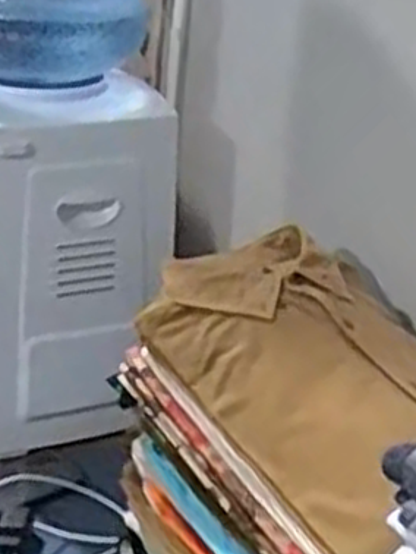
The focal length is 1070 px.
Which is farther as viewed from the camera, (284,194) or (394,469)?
(284,194)

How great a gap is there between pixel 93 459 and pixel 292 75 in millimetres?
557

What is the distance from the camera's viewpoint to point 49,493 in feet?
4.00

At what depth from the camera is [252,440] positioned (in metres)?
0.92

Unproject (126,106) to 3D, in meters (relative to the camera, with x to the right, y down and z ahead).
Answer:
(-0.104, -0.218, 1.354)

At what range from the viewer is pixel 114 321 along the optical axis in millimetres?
1326

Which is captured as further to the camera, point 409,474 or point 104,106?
point 104,106

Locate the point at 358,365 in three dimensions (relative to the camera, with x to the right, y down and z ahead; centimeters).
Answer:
(13.0, 7.7, 93.5)

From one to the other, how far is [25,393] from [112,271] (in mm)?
186

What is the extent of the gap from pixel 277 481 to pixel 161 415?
0.15 metres

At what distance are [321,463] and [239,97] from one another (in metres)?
0.71

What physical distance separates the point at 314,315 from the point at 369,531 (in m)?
0.23

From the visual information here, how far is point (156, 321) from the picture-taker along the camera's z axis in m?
1.02

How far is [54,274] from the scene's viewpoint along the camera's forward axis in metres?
1.28

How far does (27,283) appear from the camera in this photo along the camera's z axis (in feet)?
4.18

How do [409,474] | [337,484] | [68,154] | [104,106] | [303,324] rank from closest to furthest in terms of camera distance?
[409,474] < [337,484] < [303,324] < [68,154] < [104,106]

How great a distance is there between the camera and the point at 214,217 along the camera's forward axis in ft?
5.04

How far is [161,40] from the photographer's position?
155.8 centimetres

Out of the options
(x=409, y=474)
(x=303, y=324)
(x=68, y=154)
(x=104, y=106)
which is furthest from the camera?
(x=104, y=106)

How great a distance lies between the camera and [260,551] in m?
0.90

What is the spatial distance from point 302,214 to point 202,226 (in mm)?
187

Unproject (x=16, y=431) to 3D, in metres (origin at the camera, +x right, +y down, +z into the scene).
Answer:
(-0.238, 0.192, 1.326)

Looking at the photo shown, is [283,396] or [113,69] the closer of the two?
[283,396]
